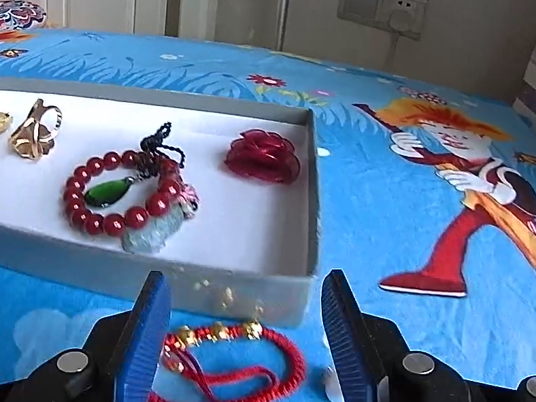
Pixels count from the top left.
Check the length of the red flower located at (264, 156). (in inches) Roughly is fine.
Somewhere around 2 inches.
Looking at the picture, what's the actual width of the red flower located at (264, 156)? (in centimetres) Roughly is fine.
About 3 centimetres.
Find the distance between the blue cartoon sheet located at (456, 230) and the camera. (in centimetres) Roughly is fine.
That's 25 centimetres.
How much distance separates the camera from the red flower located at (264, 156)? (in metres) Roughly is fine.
The camera is 0.25 metres from the red flower located at (264, 156).
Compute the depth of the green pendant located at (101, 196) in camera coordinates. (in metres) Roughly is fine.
Depth: 0.23 metres.
